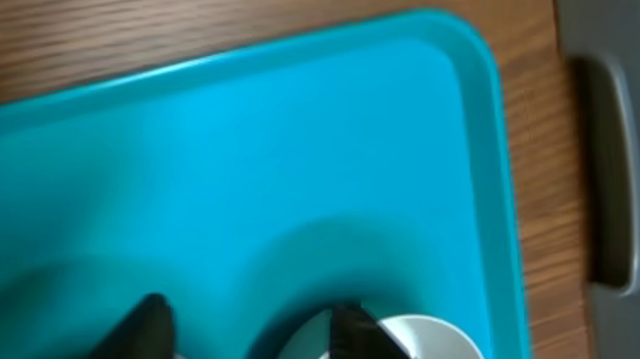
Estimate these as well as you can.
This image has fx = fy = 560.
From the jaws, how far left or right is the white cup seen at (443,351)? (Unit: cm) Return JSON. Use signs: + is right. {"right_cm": 9.8}
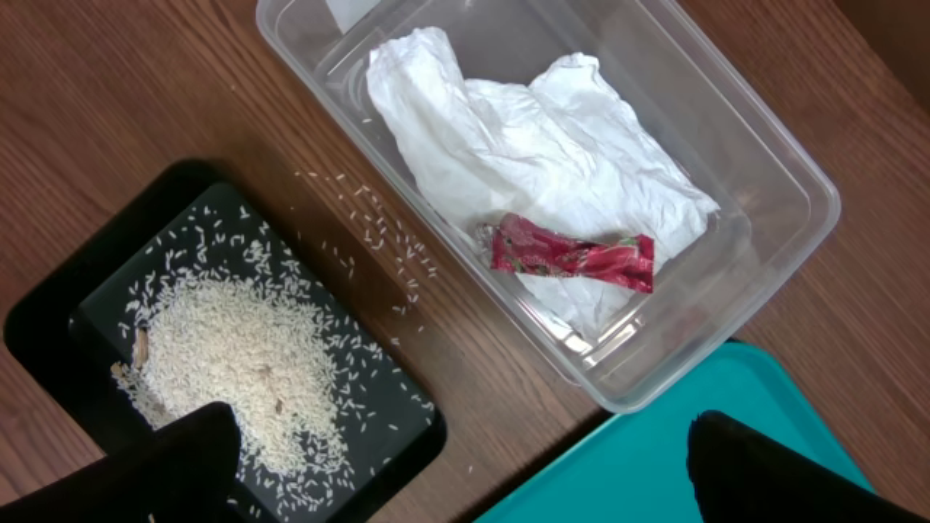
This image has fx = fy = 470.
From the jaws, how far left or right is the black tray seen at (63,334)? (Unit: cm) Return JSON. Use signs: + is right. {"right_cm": -30.4}
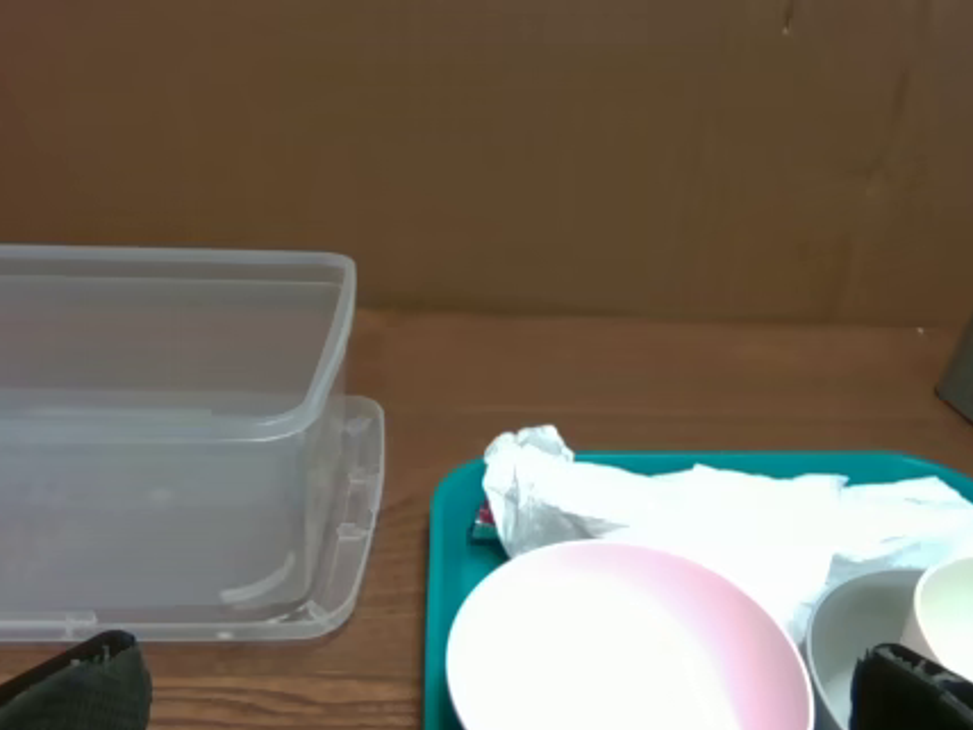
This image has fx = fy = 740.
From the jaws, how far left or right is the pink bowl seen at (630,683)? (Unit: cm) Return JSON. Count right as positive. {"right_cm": 4.9}
